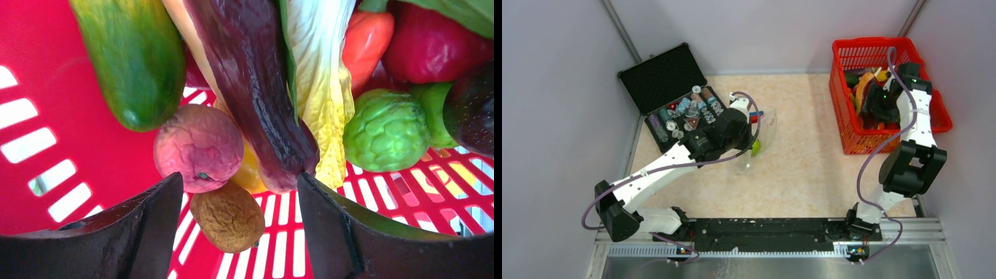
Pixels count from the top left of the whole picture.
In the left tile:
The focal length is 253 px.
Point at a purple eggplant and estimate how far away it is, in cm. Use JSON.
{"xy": [255, 87], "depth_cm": 12.0}
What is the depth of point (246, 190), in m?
0.218
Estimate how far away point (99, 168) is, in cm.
14.7
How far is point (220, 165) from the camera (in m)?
0.171
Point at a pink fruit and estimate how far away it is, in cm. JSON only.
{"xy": [198, 146], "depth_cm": 16.3}
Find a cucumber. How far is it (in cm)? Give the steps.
Location: (133, 58)
Edges: (94, 71), (181, 39)
Size in the image = √((181 − 94)² + (71 − 39)²) = 93 px
Physical size ≈ 5.2 cm
Distance from the camera = focal length × physical size / size in the image = 253 × 5.2 / 93 = 14.1 cm
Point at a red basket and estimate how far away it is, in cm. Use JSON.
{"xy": [46, 70], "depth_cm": 12.9}
